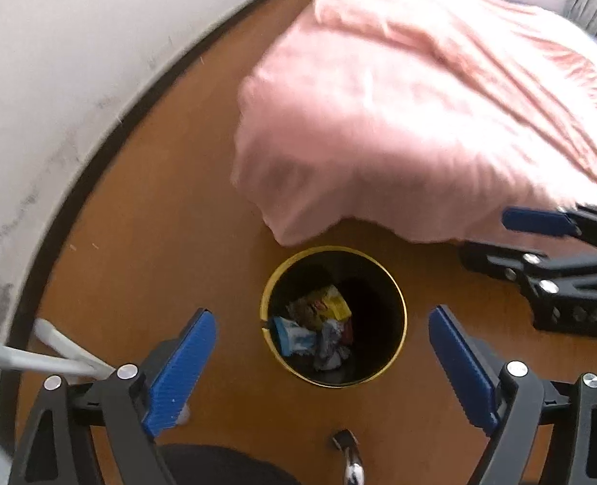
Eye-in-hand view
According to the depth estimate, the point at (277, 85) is 42 centimeters from the camera.
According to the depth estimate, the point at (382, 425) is 60 centimeters from the camera.
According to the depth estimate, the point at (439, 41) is 57 centimeters from the camera.
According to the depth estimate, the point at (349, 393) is 63 centimeters from the camera.
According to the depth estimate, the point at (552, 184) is 40 centimeters from the camera.
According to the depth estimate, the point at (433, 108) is 46 centimeters from the camera.
